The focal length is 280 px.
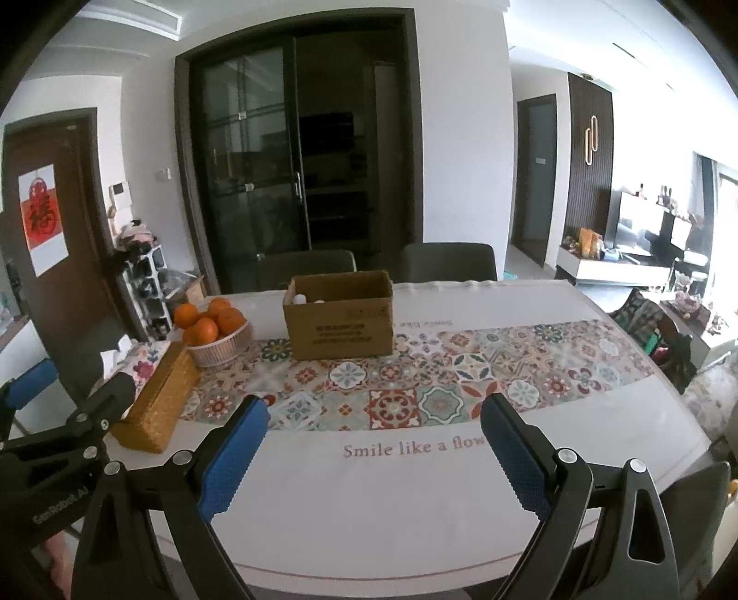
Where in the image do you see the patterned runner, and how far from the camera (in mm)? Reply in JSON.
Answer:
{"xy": [461, 369], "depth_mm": 602}

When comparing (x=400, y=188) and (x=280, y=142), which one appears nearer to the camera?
(x=280, y=142)

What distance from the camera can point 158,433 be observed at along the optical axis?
405 mm

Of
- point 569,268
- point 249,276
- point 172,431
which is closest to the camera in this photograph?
point 172,431

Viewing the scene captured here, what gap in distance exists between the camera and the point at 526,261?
10.297 ft

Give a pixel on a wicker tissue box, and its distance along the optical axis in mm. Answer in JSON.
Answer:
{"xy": [157, 402], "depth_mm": 424}

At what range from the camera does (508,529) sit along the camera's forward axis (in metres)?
0.294

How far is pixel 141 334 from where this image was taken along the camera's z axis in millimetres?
1701

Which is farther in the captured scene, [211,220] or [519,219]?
[519,219]

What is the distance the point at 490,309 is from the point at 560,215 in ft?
8.340

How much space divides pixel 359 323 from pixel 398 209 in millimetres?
1450

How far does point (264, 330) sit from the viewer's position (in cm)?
77.2

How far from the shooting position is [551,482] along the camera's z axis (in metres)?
0.061

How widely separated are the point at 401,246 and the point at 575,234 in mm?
2074

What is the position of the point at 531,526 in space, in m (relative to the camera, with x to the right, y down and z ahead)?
(0.236, 0.311, 0.289)

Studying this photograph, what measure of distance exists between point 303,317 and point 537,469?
557 millimetres

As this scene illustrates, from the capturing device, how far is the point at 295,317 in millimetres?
585

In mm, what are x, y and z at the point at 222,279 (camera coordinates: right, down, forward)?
(-1153, -298, 1948)

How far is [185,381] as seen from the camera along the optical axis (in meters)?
0.537
